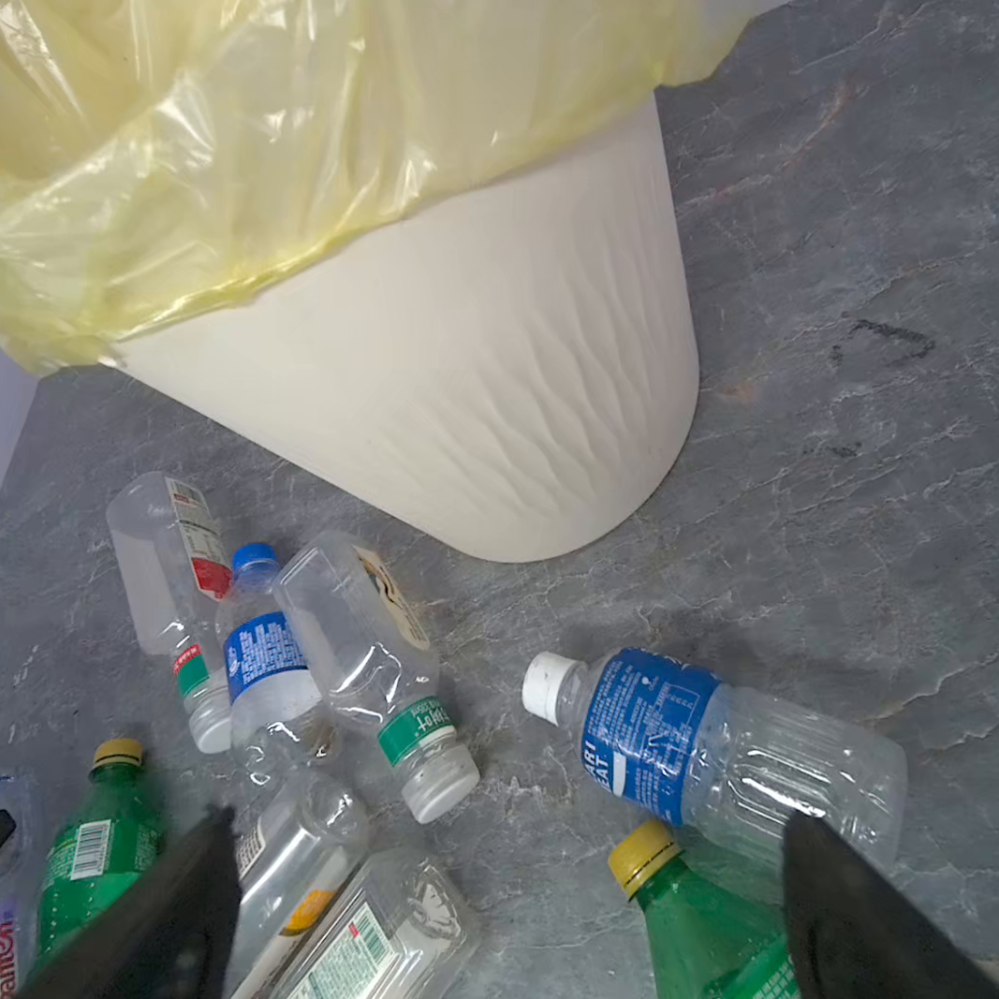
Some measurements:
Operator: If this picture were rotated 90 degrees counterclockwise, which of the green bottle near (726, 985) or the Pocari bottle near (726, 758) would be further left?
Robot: the Pocari bottle
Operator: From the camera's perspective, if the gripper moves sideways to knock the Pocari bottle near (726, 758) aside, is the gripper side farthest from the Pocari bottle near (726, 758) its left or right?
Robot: left
